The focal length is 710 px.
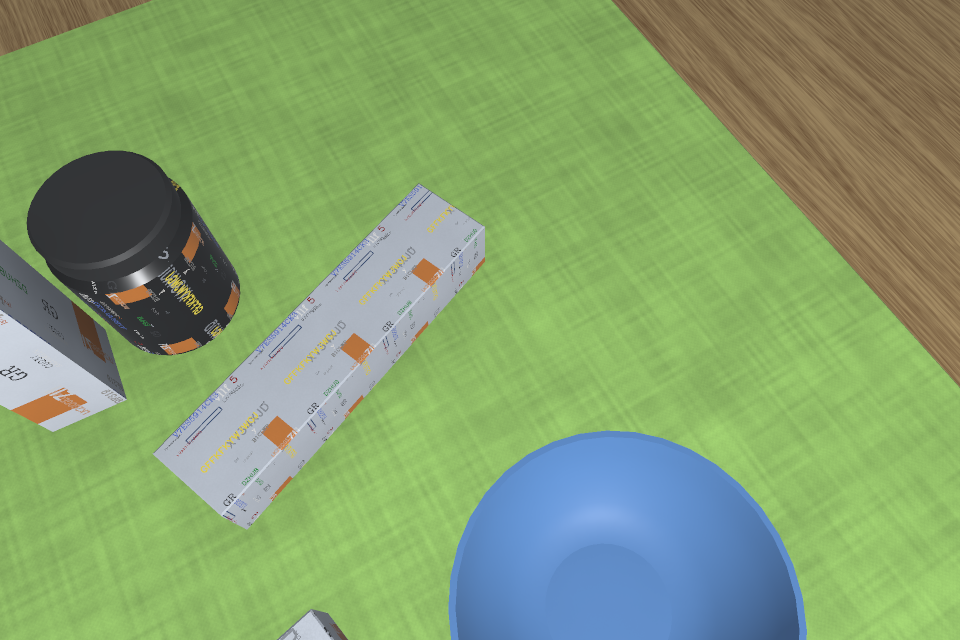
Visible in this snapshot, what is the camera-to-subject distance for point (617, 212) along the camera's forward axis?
1.442 feet

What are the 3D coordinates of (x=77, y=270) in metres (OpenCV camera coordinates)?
(-0.177, -0.022, 0.313)

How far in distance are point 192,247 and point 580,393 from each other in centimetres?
21.3

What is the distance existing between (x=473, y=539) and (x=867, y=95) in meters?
1.520

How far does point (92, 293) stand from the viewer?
327 millimetres

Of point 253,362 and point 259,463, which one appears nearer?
point 259,463

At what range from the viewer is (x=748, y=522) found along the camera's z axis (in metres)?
0.319

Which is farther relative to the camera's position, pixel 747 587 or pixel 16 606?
pixel 16 606

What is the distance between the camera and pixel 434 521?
361 mm

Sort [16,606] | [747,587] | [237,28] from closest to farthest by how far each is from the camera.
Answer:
[747,587] < [16,606] < [237,28]

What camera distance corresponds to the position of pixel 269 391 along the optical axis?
34.9cm

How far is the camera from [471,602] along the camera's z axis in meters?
0.313

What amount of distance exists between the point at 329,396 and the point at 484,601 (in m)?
0.120

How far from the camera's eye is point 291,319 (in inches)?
14.39

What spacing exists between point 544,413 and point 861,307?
7.71 inches

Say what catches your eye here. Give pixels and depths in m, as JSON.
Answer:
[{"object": "box", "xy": [324, 357], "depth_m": 0.356}]

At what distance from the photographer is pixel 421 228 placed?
1.274 ft

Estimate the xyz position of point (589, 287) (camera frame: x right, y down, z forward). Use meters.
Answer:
(0.064, -0.019, 0.417)
